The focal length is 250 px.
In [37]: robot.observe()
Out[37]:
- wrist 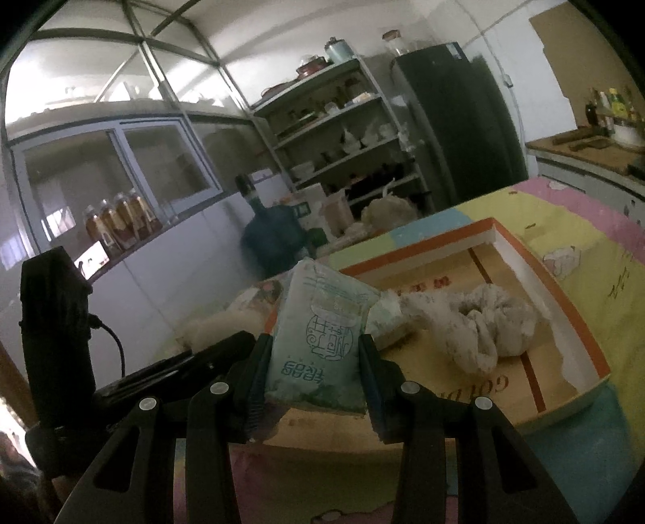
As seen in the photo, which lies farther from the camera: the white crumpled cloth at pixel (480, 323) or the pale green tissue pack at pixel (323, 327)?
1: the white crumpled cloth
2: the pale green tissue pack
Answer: 1
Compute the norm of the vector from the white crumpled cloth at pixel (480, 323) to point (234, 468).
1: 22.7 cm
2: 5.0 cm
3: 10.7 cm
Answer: 1
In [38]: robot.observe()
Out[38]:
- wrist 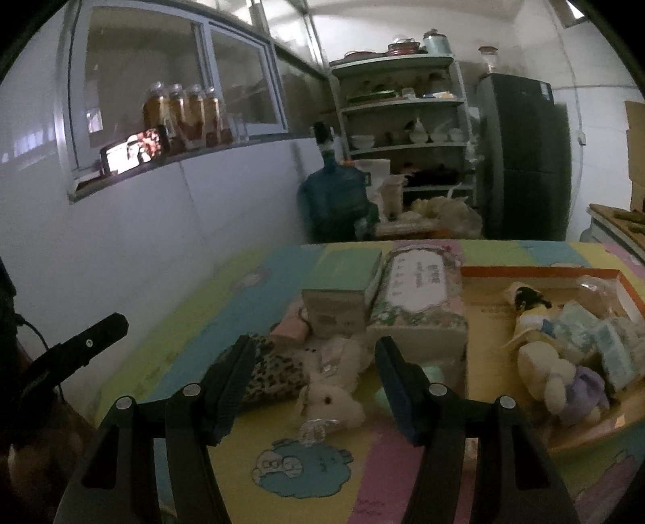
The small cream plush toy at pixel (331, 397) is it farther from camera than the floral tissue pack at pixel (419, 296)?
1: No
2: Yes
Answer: 1
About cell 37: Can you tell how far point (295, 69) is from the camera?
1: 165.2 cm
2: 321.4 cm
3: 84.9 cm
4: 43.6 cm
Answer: 1
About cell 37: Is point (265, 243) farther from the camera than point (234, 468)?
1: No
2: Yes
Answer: 2
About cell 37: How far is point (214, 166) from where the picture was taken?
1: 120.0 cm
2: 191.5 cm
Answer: 1
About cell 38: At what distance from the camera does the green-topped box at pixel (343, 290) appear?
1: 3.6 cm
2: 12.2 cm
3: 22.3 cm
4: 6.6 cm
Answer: 3
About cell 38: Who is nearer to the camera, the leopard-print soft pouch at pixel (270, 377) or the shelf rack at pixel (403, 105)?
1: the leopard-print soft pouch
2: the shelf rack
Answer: 1
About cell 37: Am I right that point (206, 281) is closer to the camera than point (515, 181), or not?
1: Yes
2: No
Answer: 1
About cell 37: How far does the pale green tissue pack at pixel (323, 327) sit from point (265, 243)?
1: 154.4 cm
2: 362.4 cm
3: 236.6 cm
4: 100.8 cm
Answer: 4
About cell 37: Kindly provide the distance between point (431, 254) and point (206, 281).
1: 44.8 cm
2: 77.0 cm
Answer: 2
